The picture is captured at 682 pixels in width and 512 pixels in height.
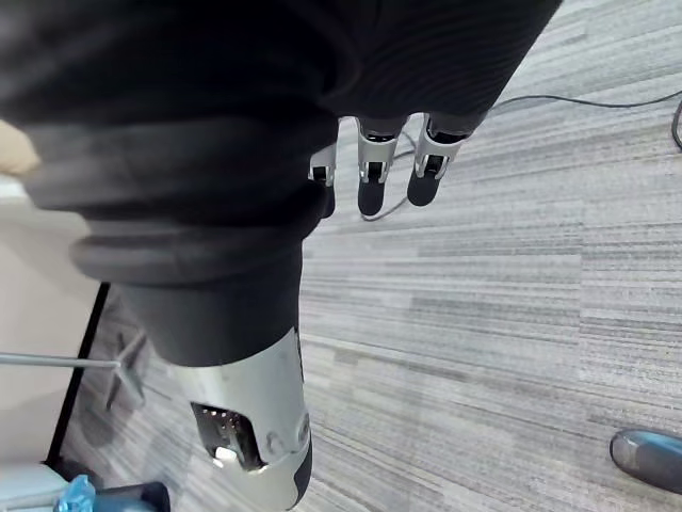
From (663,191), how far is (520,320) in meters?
0.293

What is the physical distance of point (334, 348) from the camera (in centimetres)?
75.8

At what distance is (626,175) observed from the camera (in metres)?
0.532

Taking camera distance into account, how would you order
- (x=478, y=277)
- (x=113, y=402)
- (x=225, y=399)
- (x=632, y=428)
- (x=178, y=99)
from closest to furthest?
(x=178, y=99) → (x=225, y=399) → (x=632, y=428) → (x=478, y=277) → (x=113, y=402)

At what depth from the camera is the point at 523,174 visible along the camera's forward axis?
621 mm

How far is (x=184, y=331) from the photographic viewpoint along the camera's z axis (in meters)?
0.061

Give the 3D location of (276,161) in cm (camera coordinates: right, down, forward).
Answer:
(-1.0, -1.8, 5.3)

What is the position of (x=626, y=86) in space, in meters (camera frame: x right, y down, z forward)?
(0.516, -0.322, 0.562)

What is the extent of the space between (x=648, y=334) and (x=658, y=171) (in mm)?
264

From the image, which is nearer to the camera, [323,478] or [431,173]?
[431,173]

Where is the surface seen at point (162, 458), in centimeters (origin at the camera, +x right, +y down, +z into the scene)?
(-56.2, 61.5, 102.7)

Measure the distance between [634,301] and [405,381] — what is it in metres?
0.390

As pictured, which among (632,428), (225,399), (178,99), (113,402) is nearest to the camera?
(178,99)

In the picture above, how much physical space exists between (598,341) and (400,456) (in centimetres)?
38.7

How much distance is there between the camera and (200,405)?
6.9 cm

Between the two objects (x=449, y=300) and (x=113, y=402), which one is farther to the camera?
(x=113, y=402)

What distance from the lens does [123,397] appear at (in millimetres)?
1283

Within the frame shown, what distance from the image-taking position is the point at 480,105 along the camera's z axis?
3.07 inches

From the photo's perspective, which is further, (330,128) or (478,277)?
(478,277)

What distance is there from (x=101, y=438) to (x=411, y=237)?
148.7 cm

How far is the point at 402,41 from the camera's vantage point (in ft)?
0.186

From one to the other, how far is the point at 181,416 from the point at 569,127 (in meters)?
1.267

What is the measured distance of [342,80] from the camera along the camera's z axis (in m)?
0.061
